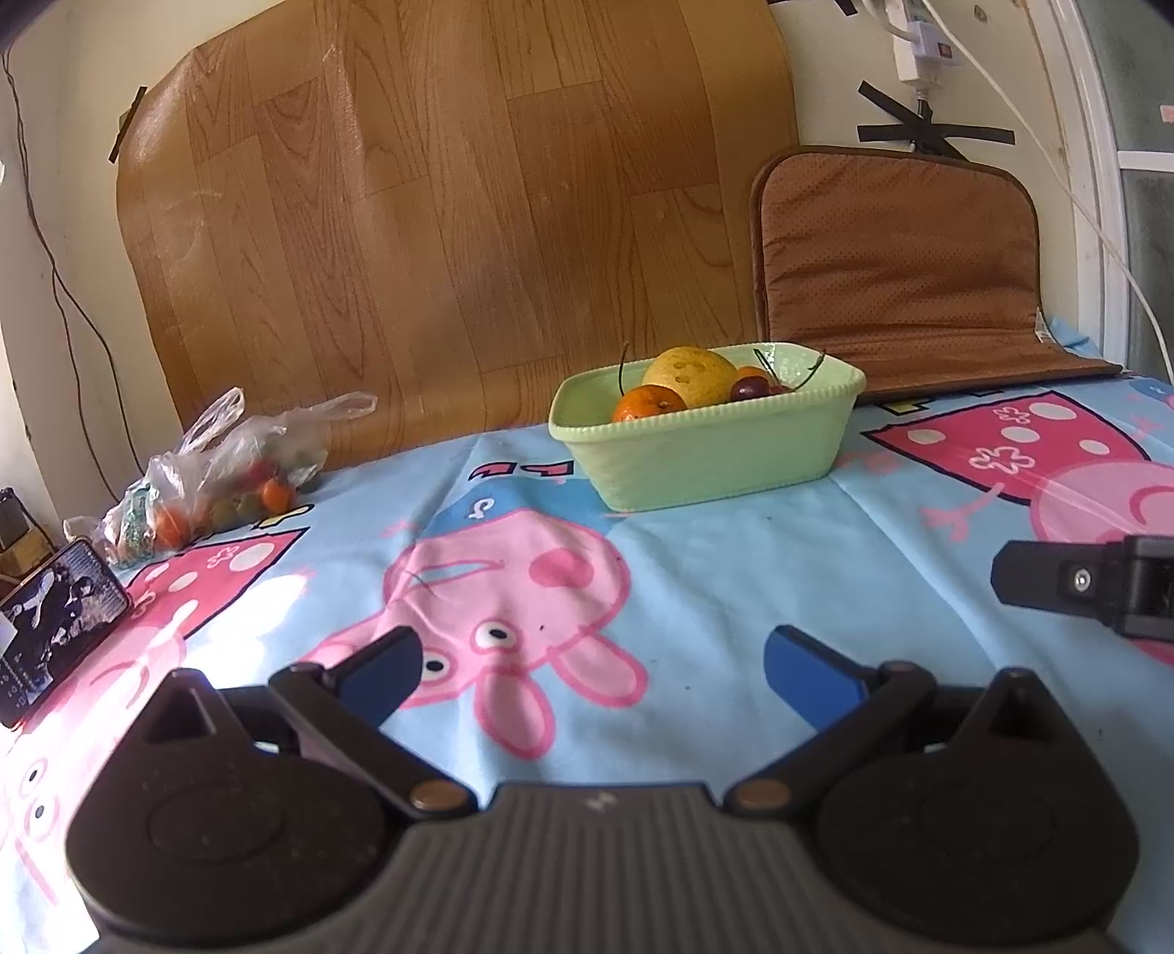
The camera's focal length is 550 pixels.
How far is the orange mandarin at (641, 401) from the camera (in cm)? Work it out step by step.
Real span ≈ 3.3 cm
Opposite edges: (616, 407), (678, 394)
Span in the image = √((678 - 616)² + (407 - 394)²) = 63 px
Distance from the camera = focal length × real span / span in the image = 550 × 3.3 / 63 = 28.8 cm
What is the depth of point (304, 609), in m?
0.26
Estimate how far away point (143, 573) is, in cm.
35.5
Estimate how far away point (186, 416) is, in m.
0.54
